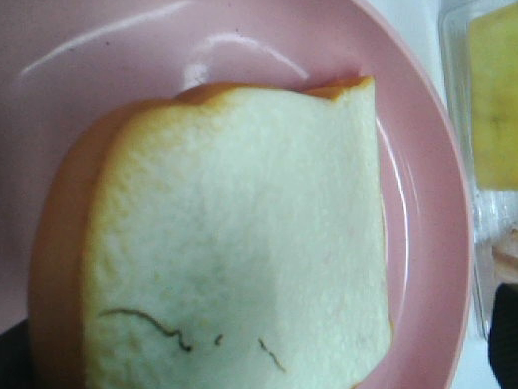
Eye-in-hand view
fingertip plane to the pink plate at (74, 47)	4.2 cm.
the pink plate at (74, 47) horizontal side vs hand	Left.
